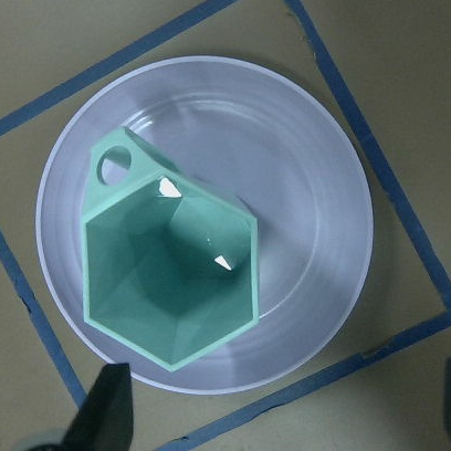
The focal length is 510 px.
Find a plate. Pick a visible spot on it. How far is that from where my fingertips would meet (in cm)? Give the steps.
Where the fingertips would meet: pixel (284, 371), depth: about 16.0 cm
Plate: pixel (240, 129), depth: about 31.3 cm
Forward = object depth - fingertip depth = 31.3 - 16.0 = 15.3 cm
Right of the fingertips: about -1.5 cm
Down from the fingertips: about -9.3 cm
Straight-line distance = sqrt(forward^2 + right^2 + down^2) = sqrt(15.3^2 + (-1.5)^2 + (-9.3)^2) = 18.0 cm
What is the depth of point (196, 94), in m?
0.309
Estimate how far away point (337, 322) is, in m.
0.293
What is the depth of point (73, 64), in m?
0.329
